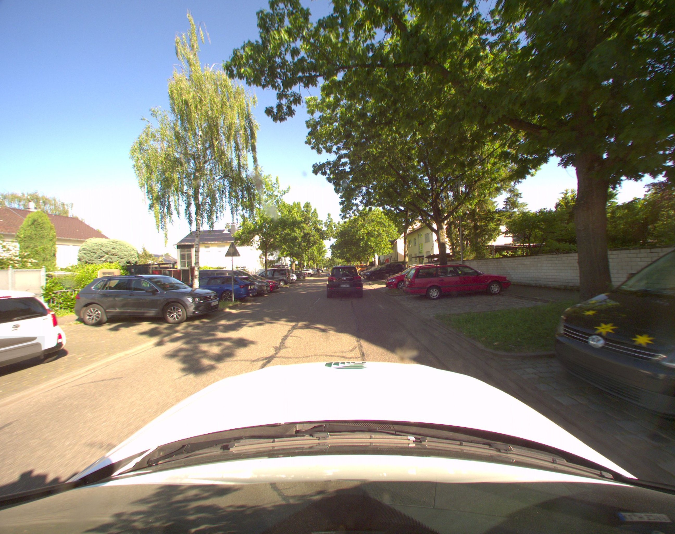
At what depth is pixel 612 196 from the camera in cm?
2089

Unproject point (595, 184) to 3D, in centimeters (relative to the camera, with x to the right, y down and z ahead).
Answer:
(558, -176, 556)

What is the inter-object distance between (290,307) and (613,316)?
989 cm

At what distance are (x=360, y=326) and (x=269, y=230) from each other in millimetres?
21446

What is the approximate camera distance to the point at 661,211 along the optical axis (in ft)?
53.8

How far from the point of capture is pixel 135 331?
798cm

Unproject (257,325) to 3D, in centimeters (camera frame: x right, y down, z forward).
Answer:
(-257, 180, 768)

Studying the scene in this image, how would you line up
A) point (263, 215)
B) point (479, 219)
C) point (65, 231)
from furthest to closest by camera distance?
point (65, 231)
point (263, 215)
point (479, 219)

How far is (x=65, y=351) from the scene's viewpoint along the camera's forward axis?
15.8 feet

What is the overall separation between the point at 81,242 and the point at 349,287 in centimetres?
2961

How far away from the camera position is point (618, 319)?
2.69m

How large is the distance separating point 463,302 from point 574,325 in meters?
7.19

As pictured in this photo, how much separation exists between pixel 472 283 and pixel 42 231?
2626cm

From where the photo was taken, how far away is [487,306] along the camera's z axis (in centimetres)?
861

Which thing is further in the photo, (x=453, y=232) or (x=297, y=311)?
(x=453, y=232)

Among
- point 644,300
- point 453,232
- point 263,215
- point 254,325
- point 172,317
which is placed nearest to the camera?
point 644,300

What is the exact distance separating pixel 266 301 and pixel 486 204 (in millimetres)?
15870

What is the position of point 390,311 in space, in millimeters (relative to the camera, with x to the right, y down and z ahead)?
(1697, 1616, 8942)

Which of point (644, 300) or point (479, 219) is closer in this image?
point (644, 300)

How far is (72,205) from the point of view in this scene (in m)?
32.7

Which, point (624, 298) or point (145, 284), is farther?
point (145, 284)

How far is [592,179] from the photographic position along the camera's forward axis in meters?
5.29

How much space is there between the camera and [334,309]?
9.69 m
